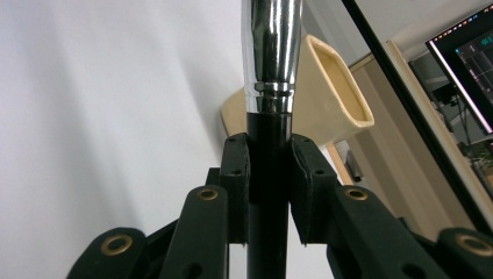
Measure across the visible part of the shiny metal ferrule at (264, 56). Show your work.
Real span ≈ 1.6 cm
Edge pixels: (243, 56), (298, 56)
Apparent span = 298 - 243 = 55 px
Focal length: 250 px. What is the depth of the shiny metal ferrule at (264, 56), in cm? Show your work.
Depth = focal length * real span / apparent span = 250 * 1.6 / 55 = 7.3 cm
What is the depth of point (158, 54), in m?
0.23
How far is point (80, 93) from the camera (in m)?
0.16
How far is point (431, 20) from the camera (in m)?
1.21
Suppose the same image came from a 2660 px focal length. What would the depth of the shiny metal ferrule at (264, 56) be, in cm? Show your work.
Depth = focal length * real span / apparent span = 2660 * 1.6 / 55 = 77.4 cm
